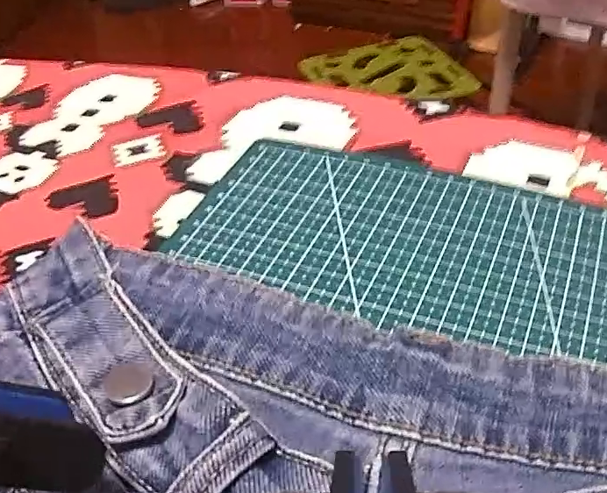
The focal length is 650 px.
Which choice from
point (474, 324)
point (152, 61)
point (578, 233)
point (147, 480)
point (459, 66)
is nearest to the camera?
point (147, 480)

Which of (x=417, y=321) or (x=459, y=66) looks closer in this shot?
(x=417, y=321)

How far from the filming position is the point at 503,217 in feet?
0.86

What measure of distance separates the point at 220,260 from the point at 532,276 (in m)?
0.12

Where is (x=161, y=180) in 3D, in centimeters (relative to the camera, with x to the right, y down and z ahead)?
(-6.9, -3.3, 31.2)

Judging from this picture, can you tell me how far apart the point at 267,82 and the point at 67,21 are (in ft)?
6.44

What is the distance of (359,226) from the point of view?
268mm

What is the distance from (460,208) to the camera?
270mm

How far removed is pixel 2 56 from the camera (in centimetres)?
189.3

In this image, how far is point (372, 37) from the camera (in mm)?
1574

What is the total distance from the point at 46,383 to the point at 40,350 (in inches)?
0.66

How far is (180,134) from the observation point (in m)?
0.34

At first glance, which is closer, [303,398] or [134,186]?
[303,398]

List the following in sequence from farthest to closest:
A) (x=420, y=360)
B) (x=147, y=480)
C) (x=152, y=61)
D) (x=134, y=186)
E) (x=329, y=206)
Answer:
(x=152, y=61) → (x=134, y=186) → (x=329, y=206) → (x=420, y=360) → (x=147, y=480)

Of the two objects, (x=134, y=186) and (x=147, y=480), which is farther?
(x=134, y=186)

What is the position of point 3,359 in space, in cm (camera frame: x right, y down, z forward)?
(-10.9, 3.8, 21.6)

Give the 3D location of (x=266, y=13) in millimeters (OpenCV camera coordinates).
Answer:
(-116, -672, 1799)

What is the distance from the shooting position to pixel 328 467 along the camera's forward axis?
171 mm

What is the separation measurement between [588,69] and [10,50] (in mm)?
1725

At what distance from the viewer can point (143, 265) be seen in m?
0.24

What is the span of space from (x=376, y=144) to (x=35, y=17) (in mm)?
2224

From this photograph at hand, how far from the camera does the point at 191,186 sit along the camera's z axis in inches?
12.04
